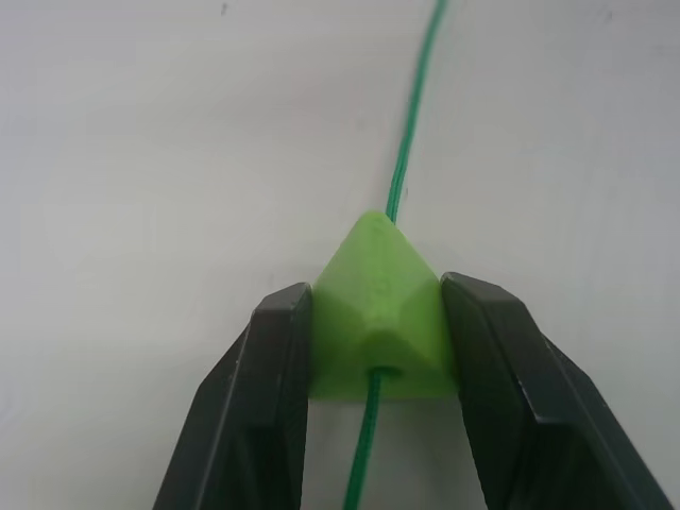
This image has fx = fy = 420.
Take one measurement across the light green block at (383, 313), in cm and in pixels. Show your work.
Physical size ≈ 4.1 cm
Endpoints: (383, 214), (383, 395)
Apparent size = 395 - 214 = 181 px
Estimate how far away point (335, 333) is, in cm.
8.3
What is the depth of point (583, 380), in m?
0.062
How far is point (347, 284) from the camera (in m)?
0.087
